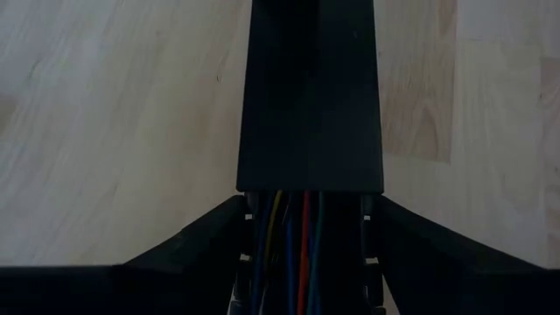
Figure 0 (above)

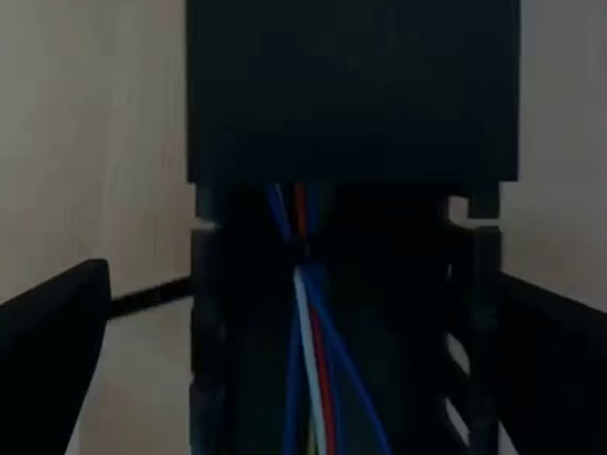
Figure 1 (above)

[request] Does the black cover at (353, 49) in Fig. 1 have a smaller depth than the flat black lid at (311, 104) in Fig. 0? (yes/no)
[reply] Yes.
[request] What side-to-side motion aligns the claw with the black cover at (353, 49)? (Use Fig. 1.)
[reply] Right 7 millimeters.
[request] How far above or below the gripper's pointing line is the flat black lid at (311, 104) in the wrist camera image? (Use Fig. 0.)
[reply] Up 40 millimeters.
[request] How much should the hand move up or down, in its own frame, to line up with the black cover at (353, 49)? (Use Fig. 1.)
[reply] Up 50 millimeters.
